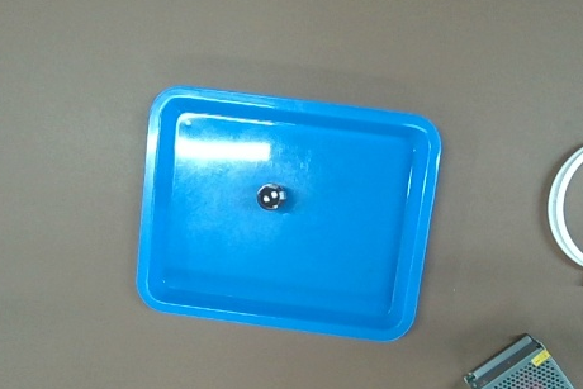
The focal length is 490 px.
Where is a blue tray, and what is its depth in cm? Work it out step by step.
Location: (317, 251)
Opposite edges: (144, 195), (428, 231)
Size in pixels = √((428 - 144)² + (231 - 195)²) = 286 px
Physical size ≈ 33.5 cm
Distance = focal length × physical size / size in pixels = 490 × 33.5 / 286 = 57.4 cm
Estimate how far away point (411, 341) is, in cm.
61.7
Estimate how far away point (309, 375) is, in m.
0.625
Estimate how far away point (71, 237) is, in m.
0.607
